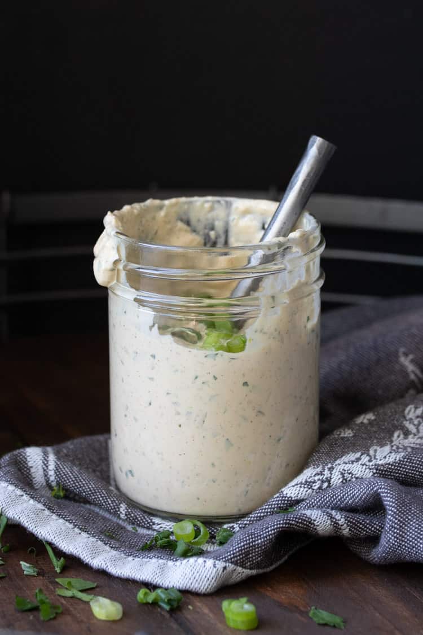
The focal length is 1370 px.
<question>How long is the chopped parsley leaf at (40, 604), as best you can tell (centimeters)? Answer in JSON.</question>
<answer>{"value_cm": 1.5}</answer>
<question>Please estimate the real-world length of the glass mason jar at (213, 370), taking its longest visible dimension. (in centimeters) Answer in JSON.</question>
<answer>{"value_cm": 11.1}</answer>
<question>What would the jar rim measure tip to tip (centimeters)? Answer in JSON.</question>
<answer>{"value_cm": 7.2}</answer>
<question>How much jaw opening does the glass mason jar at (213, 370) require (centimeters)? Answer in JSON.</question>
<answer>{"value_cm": 7.3}</answer>
